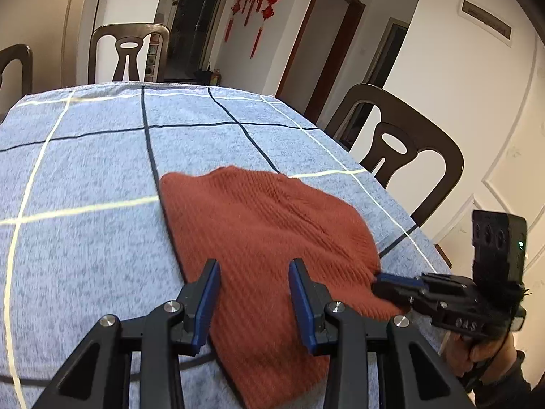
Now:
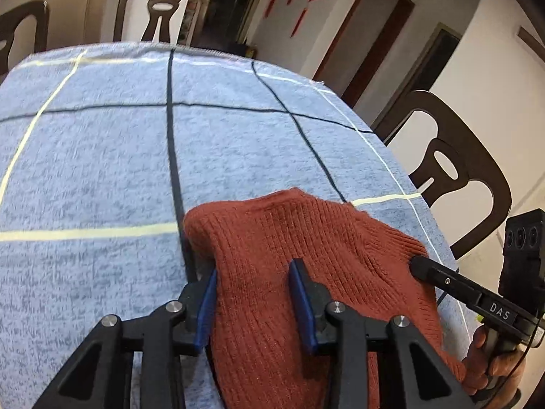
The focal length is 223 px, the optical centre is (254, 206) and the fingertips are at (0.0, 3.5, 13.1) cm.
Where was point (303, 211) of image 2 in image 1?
[235, 177]
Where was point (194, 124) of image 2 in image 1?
[165, 139]
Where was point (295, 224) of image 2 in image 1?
[229, 186]
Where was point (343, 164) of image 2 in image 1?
[283, 153]
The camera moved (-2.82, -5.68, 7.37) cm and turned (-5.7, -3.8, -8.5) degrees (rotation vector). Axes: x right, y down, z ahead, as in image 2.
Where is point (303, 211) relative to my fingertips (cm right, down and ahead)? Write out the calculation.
Match in image 1: (235, 177)
Lens distortion: small
Without the rotation = (235, 177) rotated by (5.7, 3.8, 8.5) degrees = (256, 153)
Disparity in y = 153 - 211 = -58 px
Pixels from centre = 153 - 206 = -53 px
Depth = (focal length * move down - pixels from centre * move ahead) / disparity = (223 * (-5.68) - (-53) * 7.37) / (-58) = (-1266.64 - (-390.61)) / (-58) = -876.03 / (-58) = 15.1 cm
Right of the camera = (x - centre x) * depth / focal length = (303 - 254) * 15.1 / 223 = 3.3 cm
Down from the camera = (y - centre y) * depth / focal length = (211 - 206) * 15.1 / 223 = 0.3 cm
Offset = (right, down, depth) - fingertips = (3.3, 0.3, 15.1) - (0.0, 3.5, 13.1) = (3.3, -3.2, 2.0) cm
Would the fingertips close on that exact spot? no
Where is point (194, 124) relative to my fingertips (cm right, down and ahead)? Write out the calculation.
Match in image 1: (165, 139)
Lens distortion: too large to triangulate
Estimated depth: about 21.2 cm
Right of the camera: about -6.1 cm
Down from the camera: about -8.3 cm
Offset = (right, down, depth) - fingertips = (-6.1, -8.3, 21.2) - (0.0, 3.5, 13.1) = (-6.1, -11.8, 8.1) cm
Would the fingertips close on that exact spot? no
